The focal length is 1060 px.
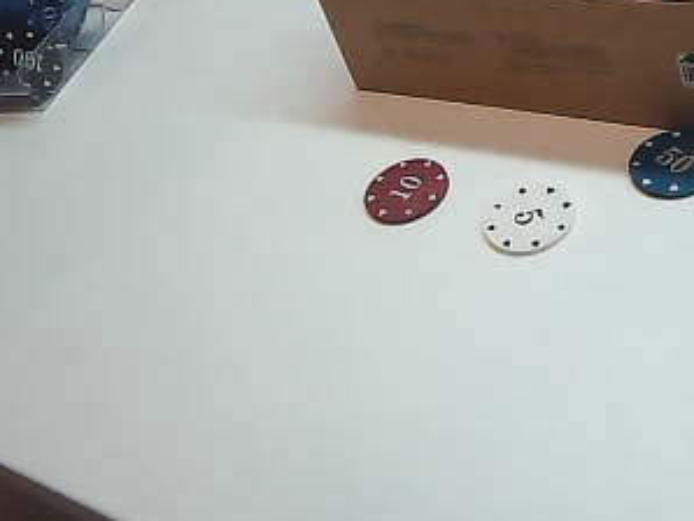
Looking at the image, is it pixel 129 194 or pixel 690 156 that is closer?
pixel 690 156

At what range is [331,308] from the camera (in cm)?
43.2

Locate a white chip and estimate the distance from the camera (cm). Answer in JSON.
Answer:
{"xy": [525, 215], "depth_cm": 42.6}

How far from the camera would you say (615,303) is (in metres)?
0.380

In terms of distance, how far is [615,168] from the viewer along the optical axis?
426mm

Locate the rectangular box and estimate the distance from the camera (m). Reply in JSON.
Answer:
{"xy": [664, 24], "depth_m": 0.390}

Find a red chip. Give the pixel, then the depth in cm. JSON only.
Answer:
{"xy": [406, 191], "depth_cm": 46.2}

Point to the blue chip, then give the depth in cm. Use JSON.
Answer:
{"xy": [674, 161], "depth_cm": 41.5}

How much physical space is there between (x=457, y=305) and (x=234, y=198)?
14.3 centimetres

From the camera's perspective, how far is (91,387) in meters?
0.453

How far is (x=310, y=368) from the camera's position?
1.361 feet

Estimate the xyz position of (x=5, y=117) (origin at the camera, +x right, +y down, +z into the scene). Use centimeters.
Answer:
(-19.2, -8.3, 63.2)

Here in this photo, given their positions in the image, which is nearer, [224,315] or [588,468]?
[588,468]

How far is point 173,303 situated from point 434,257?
0.383 feet

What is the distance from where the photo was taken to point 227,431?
1.345 ft

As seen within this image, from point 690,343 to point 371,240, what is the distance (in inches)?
5.81

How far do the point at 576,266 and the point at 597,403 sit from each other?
64mm

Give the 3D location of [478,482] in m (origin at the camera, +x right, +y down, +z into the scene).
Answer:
(0.044, 0.073, 0.353)

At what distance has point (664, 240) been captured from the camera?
1.282ft

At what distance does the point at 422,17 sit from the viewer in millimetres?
465

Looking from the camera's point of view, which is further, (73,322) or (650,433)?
(73,322)

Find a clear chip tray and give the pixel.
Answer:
[54,3]
